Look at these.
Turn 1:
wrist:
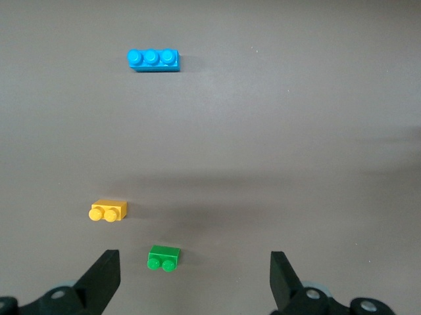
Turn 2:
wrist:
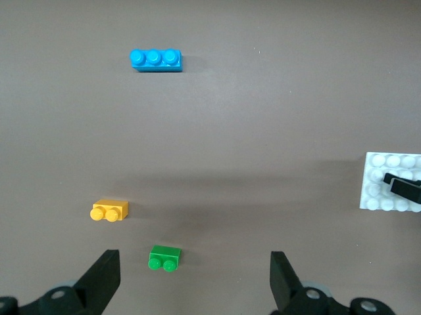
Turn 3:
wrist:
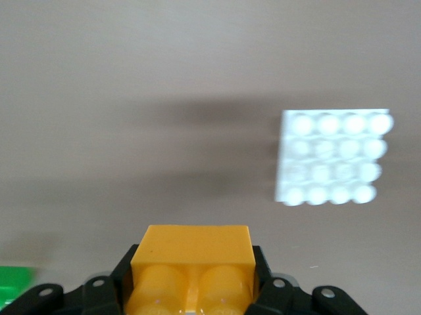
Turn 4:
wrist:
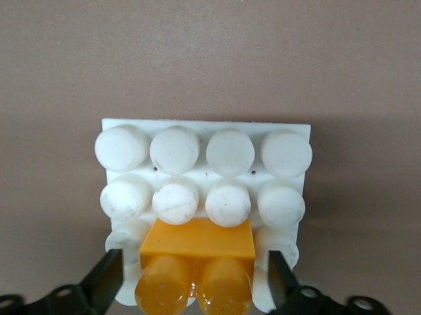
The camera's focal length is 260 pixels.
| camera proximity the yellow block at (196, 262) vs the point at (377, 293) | the yellow block at (196, 262) |
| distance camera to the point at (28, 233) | 0.188m |
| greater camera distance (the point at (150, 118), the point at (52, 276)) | the point at (52, 276) |
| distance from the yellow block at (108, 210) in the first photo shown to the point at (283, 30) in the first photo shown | 0.515m |
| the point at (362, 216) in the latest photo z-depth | 0.173m |
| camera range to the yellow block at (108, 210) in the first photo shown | 0.525m |
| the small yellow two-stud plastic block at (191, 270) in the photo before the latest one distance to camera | 0.123m |
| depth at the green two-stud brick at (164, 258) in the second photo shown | 0.544m |
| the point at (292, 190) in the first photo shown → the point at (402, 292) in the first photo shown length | 0.362m |
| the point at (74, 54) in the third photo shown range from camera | 0.282m |
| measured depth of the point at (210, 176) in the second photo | 0.560m |
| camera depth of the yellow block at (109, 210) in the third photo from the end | 0.524m |
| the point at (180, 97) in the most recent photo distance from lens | 0.158m |
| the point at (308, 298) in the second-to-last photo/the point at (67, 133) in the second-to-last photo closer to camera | the point at (308, 298) in the second-to-last photo |
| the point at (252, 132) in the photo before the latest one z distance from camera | 0.324m |
